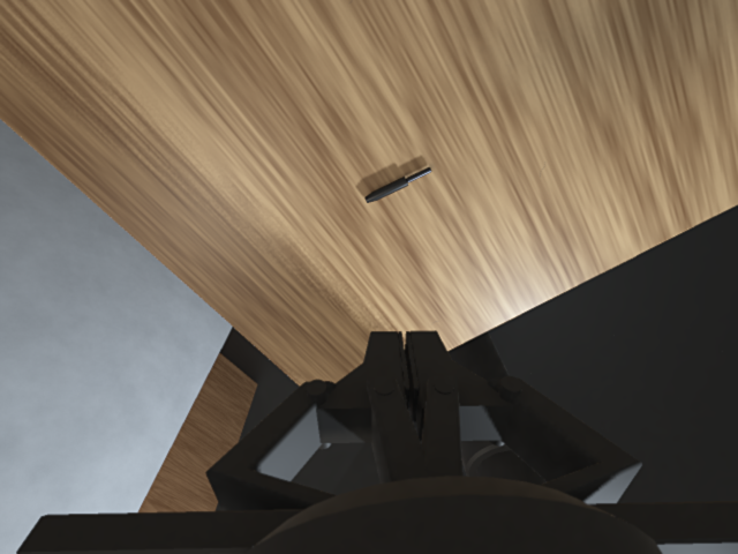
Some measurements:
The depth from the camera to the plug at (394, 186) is 24.7 cm.
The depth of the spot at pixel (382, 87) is 22.3 cm.
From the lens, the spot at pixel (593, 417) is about 177.6 cm away.
